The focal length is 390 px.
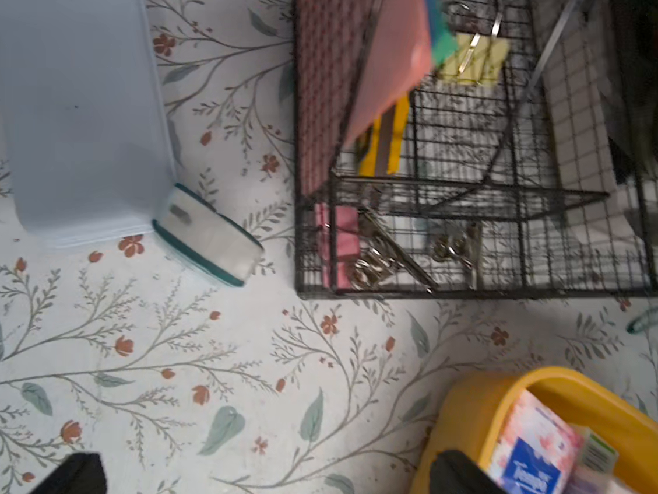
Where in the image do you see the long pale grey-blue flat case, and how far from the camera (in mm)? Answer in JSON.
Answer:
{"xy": [76, 70], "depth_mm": 207}

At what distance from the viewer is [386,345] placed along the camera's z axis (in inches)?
11.45

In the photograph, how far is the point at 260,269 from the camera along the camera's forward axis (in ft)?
0.861

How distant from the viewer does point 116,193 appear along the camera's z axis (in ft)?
0.680

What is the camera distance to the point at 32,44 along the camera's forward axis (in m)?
0.199

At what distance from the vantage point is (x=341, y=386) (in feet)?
0.898

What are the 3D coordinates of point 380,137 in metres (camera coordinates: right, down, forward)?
(0.033, -0.072, 0.287)

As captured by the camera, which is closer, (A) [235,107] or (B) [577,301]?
(A) [235,107]

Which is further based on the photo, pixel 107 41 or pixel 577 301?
pixel 577 301

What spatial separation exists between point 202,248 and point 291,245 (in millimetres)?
99

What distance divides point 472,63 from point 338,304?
8.26 inches

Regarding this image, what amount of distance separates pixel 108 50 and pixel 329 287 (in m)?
0.190

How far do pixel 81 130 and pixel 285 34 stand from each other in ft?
0.545

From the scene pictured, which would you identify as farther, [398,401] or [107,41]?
[398,401]

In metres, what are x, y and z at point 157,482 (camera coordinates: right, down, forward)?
(-0.103, 0.133, 0.220)

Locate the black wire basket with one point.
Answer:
(457, 189)

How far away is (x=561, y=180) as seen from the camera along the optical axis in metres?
0.350

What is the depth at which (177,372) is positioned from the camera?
0.233 metres

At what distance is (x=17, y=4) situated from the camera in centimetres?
19.9
